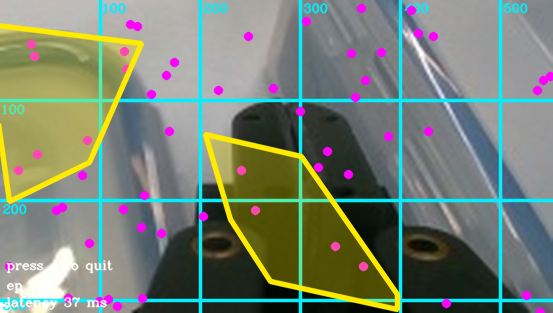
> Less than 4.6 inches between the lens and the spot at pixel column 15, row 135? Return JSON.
{"value": false}
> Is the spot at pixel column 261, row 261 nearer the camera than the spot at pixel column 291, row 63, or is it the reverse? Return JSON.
{"value": "spot at pixel column 261, row 261"}
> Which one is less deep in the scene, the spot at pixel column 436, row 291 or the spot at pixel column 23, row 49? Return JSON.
{"value": "spot at pixel column 436, row 291"}
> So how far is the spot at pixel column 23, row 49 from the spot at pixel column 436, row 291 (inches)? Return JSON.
{"value_in": 5.9}
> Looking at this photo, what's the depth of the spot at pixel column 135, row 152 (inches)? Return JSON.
{"value_in": 6.5}
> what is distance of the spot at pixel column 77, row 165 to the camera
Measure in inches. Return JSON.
{"value_in": 6.3}
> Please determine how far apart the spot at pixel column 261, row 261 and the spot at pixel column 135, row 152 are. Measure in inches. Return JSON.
{"value_in": 3.9}
